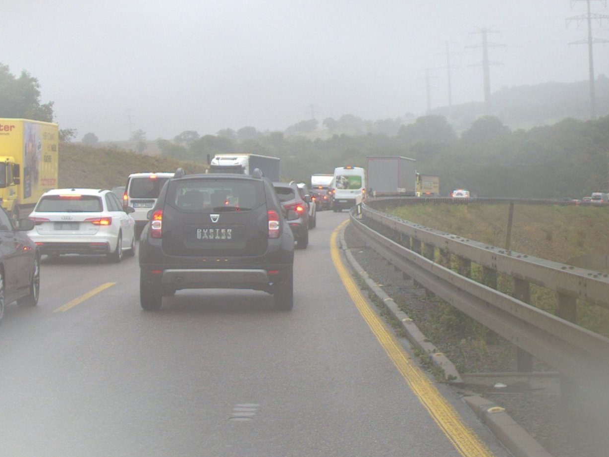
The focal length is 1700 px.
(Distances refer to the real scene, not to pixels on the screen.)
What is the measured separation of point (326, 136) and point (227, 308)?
2.22 m

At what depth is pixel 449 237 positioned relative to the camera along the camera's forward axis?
16024 mm

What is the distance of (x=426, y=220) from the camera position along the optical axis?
1606 cm

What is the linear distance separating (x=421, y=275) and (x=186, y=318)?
378 cm

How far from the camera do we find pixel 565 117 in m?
15.9

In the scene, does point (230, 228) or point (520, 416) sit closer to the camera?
point (520, 416)

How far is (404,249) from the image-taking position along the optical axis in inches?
633

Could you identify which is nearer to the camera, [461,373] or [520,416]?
[520,416]

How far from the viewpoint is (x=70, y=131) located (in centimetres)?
1612

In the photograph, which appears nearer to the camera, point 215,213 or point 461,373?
point 461,373

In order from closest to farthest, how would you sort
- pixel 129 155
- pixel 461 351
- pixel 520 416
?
pixel 520 416 < pixel 461 351 < pixel 129 155

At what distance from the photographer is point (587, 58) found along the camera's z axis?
15.8m

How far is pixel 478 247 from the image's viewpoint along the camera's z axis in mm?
16058

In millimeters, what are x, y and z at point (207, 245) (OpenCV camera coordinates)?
(-1074, 189, 18850)

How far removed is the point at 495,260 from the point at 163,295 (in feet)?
15.1

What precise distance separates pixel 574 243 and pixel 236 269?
14.9ft

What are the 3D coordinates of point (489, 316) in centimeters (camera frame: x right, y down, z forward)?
(174, 82, 1599)

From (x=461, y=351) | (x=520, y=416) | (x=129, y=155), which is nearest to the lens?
(x=520, y=416)

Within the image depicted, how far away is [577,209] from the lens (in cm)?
1595

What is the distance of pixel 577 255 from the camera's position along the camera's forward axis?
1592cm

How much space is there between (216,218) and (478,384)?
167 inches

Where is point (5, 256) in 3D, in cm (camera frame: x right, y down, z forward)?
(-286, 26, 1617)

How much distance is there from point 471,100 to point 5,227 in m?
4.59
